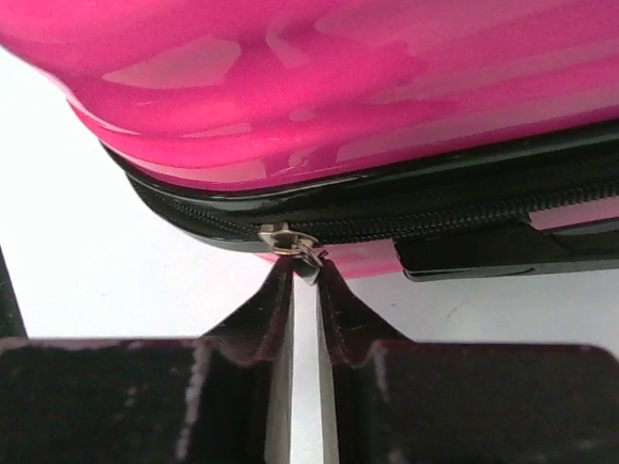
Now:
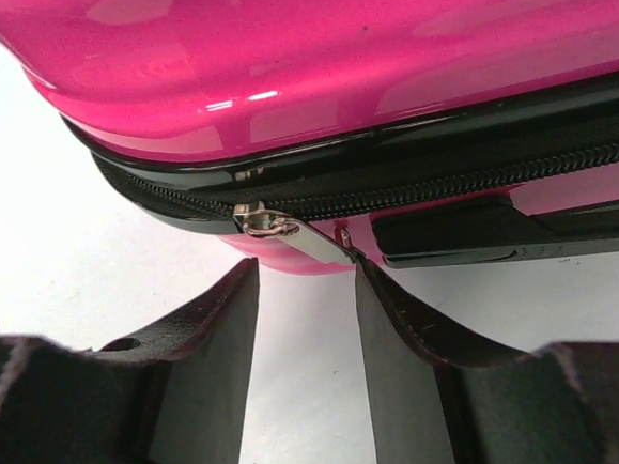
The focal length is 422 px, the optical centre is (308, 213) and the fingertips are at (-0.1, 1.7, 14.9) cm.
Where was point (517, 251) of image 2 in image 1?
[535, 268]
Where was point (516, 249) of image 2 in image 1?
[533, 266]
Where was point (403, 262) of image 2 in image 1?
[424, 277]
